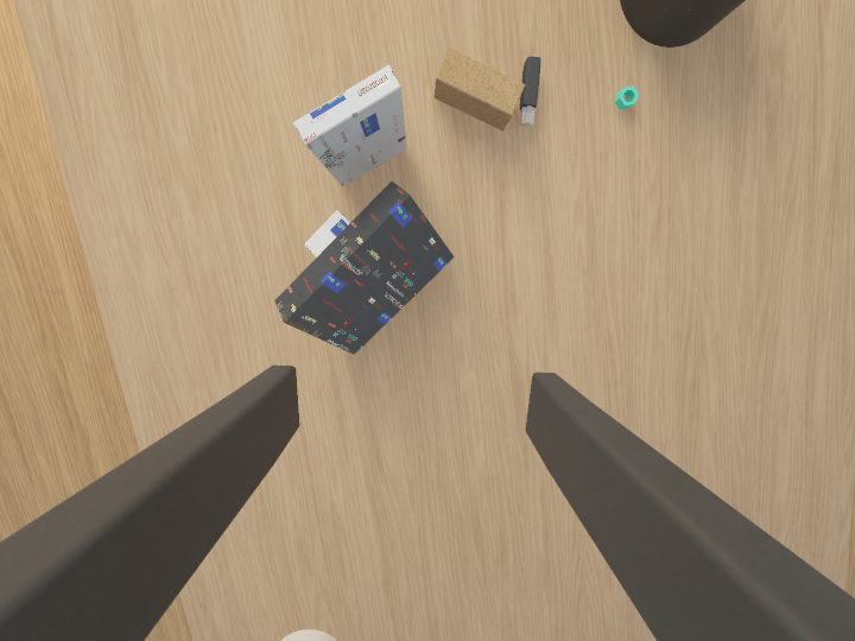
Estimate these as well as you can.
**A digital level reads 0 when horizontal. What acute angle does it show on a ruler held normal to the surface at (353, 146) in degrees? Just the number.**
0

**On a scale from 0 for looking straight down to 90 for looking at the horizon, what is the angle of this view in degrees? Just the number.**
9

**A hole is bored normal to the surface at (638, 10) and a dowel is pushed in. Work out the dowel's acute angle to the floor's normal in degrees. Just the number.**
90

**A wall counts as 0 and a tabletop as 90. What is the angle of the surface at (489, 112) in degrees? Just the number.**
1

